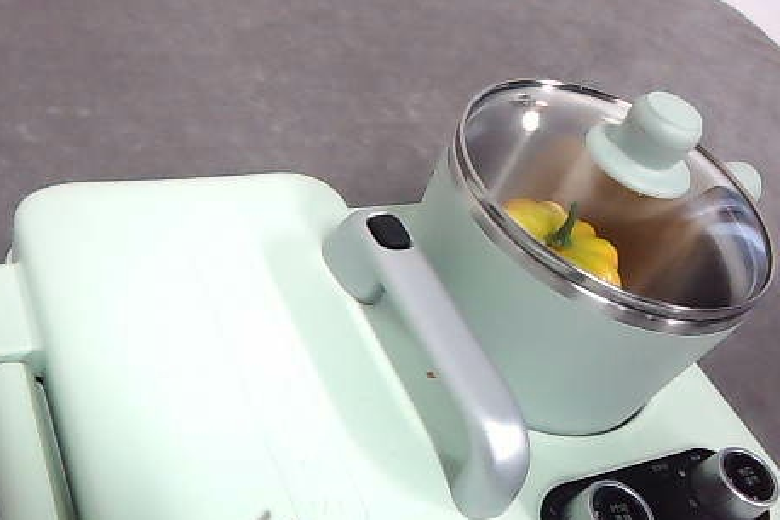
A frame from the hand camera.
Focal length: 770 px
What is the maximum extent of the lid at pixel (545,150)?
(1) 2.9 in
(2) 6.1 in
(2) 6.1 in
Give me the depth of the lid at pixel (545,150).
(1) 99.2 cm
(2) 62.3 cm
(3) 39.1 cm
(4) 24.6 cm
(3) 39.1 cm
